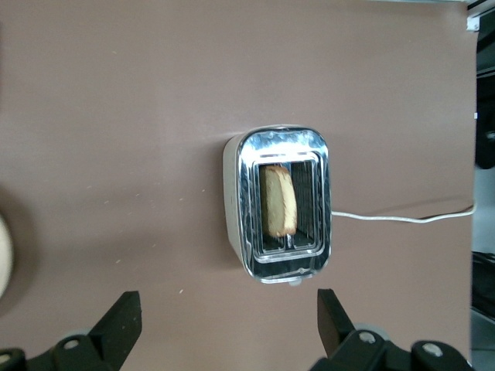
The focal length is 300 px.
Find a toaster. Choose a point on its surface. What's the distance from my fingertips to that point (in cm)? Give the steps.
Where the fingertips would meet: at (229, 295), depth ≈ 16.4 cm
Toaster: at (241, 205), depth ≈ 45.5 cm
Forward = object depth − fingertip depth = 45.5 − 16.4 = 29.1 cm
Right of the fingertips ≈ -0.1 cm
Down from the fingertips ≈ -3.2 cm
Straight-line distance = √(forward² + right² + down²) = √(29.1² + (-0.1)² + (-3.2)²) = 29.3 cm
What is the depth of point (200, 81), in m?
0.595
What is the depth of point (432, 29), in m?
0.695
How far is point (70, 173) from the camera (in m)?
0.559
